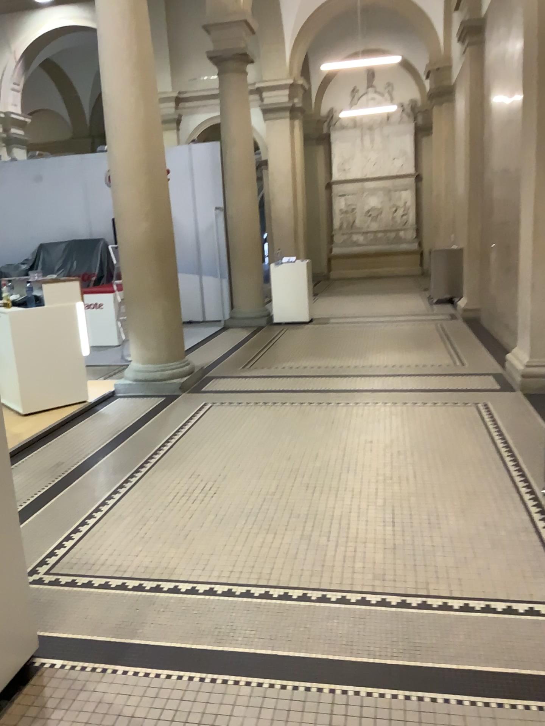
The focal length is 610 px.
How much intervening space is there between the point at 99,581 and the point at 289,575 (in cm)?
84

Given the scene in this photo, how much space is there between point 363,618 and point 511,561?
0.77 m

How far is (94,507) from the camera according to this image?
343 cm

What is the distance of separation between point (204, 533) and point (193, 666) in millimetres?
977

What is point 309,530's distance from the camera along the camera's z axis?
10.0 ft

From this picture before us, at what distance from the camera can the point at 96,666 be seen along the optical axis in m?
2.16

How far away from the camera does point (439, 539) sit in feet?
9.47

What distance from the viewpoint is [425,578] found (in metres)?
2.56

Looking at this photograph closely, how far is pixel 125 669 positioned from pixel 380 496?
5.65 ft

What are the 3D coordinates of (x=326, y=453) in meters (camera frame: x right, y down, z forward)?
(0.37, 0.67, 4.08)

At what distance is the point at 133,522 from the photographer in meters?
3.25

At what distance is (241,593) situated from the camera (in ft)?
8.34

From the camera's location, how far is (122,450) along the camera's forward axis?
4344 millimetres

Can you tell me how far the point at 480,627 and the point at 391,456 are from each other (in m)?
1.76

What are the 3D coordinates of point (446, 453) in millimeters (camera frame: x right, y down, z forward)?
(1140, 646, 3955)

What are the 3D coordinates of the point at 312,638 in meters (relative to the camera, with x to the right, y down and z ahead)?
(0.15, 1.05, 2.23)

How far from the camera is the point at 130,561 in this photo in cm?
283
